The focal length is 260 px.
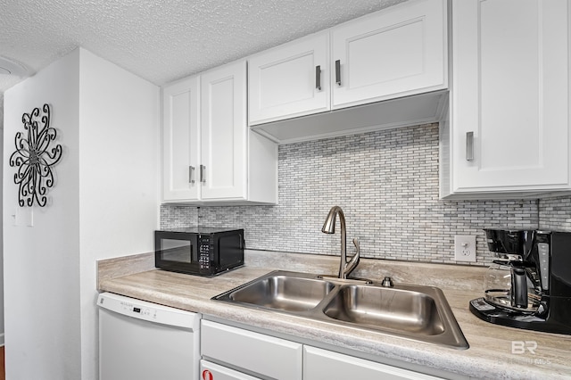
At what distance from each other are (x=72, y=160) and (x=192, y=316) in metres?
1.08

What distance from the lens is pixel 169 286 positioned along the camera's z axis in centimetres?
136

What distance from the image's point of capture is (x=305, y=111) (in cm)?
131

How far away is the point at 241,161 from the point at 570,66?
4.46ft

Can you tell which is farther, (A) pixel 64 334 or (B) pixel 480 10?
(A) pixel 64 334

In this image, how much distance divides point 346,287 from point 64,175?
64.7 inches

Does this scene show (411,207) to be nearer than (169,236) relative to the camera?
Yes

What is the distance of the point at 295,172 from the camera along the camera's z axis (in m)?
1.74

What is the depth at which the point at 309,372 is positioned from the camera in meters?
0.89

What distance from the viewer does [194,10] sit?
1.17m

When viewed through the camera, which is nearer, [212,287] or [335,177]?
[212,287]

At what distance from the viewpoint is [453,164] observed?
1.01 metres

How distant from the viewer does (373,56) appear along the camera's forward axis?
116 cm

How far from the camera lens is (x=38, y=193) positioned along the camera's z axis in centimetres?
160

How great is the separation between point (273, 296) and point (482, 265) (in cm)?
106

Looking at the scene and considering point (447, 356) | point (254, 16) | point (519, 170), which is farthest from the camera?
point (254, 16)

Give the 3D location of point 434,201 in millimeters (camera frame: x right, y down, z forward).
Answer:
(770, 57, 1362)

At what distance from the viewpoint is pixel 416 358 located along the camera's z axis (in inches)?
29.6

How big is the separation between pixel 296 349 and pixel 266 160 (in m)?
1.07

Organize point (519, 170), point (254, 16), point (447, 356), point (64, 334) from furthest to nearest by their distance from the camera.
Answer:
point (64, 334) > point (254, 16) > point (519, 170) > point (447, 356)

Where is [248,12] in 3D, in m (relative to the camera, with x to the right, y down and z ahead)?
(-0.17, -0.80, 1.19)

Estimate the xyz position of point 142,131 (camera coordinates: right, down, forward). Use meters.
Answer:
(-0.96, -0.39, 1.78)

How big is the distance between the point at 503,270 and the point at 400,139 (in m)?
0.76
